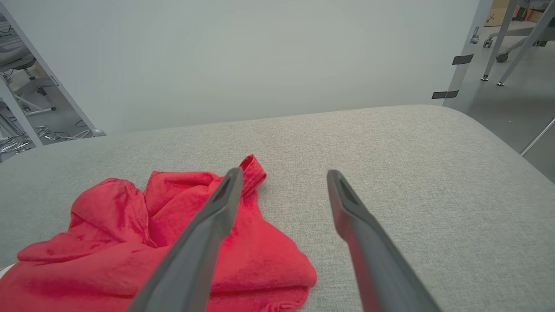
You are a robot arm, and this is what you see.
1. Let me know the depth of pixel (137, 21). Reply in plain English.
The camera is 20.4 in from pixel (137, 21).
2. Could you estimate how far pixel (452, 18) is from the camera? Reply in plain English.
18.0 in from the camera.
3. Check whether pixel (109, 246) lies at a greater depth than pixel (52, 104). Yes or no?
no
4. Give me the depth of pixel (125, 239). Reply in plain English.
9.0 in or so.
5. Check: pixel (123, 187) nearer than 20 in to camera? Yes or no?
yes
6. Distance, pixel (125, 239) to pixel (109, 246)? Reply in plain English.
Roughly 0.8 in in a straight line.
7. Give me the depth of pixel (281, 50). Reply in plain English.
Approximately 21.2 in.
